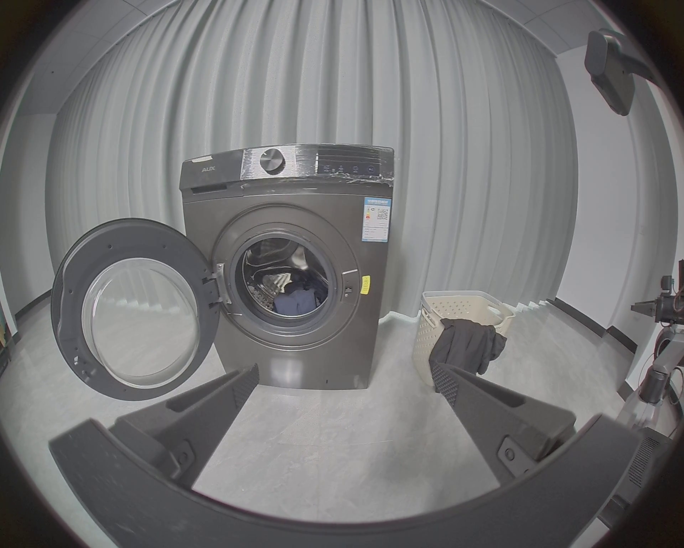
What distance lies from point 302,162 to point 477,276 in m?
1.35

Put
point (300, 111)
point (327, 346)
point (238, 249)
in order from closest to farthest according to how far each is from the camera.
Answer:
point (238, 249)
point (327, 346)
point (300, 111)

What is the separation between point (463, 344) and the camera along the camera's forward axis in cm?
52.8

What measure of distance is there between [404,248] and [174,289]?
3.630 feet

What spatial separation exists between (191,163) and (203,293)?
36.7cm

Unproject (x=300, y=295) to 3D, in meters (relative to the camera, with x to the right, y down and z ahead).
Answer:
(-0.161, 0.083, 0.705)

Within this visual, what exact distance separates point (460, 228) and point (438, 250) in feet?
0.69

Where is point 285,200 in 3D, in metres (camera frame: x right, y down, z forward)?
(-0.139, -0.181, 0.429)

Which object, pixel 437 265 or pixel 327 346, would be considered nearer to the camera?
pixel 327 346

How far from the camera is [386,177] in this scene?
40.6 centimetres

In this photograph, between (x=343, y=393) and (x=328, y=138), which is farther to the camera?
(x=328, y=138)

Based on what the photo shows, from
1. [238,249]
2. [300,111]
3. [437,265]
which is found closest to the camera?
[238,249]

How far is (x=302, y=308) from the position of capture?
68.0cm

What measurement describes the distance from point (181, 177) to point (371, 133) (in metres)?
0.91

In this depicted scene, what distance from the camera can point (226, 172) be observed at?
0.39 metres

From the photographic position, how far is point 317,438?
49.3 centimetres

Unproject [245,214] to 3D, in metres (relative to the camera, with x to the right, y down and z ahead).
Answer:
(-0.255, -0.157, 0.447)

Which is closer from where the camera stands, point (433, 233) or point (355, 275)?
point (355, 275)

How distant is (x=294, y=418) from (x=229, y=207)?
28.58 inches

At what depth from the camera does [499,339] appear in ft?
1.81

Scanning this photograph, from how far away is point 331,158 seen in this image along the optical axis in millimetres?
396

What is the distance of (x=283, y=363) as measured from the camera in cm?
61.4

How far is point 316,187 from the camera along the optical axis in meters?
0.42
